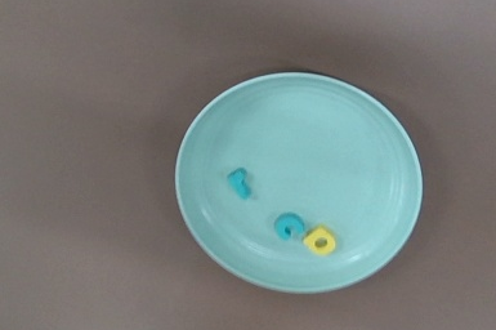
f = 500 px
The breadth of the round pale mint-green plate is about 19.7 centimetres.
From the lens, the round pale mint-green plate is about 40.8 centimetres away.
